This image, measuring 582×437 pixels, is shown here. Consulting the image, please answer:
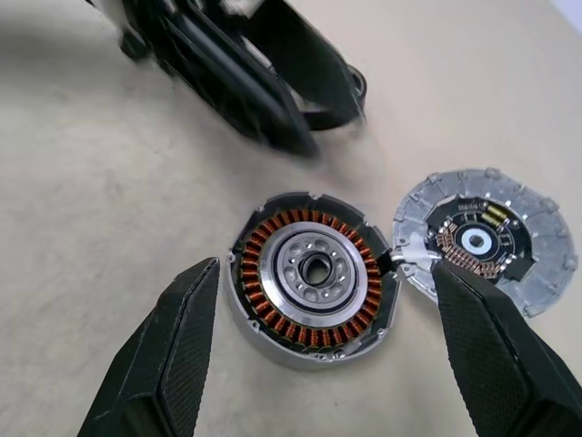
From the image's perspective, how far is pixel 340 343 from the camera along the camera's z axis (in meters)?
0.161

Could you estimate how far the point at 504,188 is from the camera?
19.9 centimetres

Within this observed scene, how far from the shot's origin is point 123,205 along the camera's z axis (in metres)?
0.194

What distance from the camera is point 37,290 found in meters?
0.160

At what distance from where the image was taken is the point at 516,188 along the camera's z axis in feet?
0.648

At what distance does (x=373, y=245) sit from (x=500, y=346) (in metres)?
0.126

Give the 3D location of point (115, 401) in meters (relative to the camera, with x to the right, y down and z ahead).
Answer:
(-0.029, 0.031, 0.060)

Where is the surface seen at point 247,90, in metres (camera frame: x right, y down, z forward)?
(-0.015, -0.048, 0.136)

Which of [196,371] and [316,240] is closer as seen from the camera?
[196,371]

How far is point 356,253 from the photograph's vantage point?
0.620 feet

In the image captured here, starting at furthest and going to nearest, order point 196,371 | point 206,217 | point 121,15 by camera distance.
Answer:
point 206,217 > point 121,15 > point 196,371

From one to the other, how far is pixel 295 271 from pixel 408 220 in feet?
0.237

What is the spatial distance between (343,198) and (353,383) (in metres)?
0.115

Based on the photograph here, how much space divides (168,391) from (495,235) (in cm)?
18.3

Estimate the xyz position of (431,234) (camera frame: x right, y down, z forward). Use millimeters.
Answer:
(79, 9, 194)

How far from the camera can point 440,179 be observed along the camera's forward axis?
20.8 centimetres

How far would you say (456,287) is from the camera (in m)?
0.091

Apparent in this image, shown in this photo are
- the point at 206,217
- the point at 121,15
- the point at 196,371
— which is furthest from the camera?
the point at 206,217

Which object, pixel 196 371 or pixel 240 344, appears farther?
pixel 240 344

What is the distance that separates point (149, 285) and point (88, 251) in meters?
0.035

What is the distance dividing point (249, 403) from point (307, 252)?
0.241 ft

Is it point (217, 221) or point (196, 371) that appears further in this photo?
point (217, 221)

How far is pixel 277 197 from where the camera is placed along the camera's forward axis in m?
0.192
